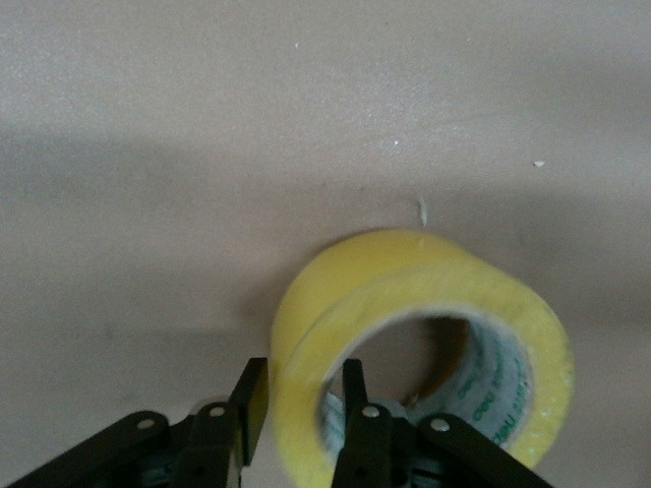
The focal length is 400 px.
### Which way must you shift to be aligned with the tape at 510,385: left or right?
right

